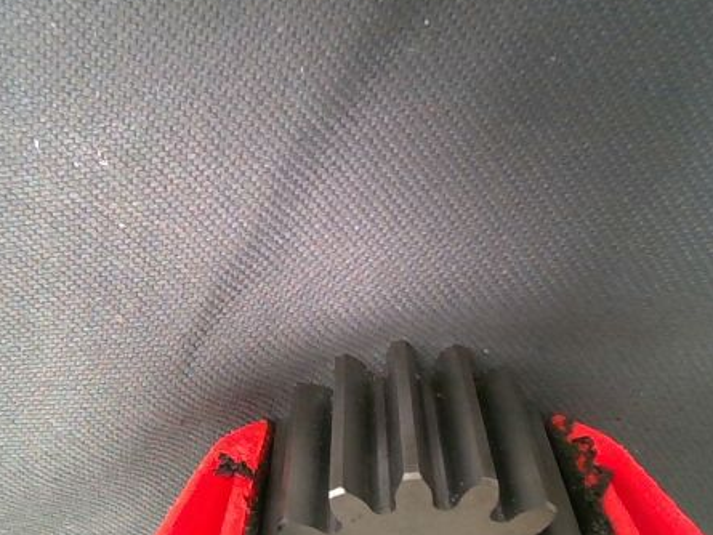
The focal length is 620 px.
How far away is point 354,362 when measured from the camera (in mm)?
89

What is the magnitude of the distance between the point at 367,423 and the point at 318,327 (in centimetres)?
1.5

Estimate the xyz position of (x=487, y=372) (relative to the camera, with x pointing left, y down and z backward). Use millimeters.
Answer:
(-20, 16, -91)

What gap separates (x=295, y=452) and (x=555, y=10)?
0.062 metres

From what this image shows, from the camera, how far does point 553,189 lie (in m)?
0.076

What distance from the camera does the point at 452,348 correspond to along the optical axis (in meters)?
0.088

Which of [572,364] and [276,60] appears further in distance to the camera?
[572,364]

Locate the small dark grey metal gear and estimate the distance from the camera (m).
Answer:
[410,532], 0.072 m

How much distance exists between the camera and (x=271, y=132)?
0.072 m

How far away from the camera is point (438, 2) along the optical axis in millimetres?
65

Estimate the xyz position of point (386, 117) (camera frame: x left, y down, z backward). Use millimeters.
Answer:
(-4, -17, -72)

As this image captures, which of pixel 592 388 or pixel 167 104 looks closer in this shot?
pixel 167 104

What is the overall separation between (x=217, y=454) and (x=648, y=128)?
0.069m

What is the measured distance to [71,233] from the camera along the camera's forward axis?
79 mm

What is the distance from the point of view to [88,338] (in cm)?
8.8

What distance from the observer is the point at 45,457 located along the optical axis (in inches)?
3.94
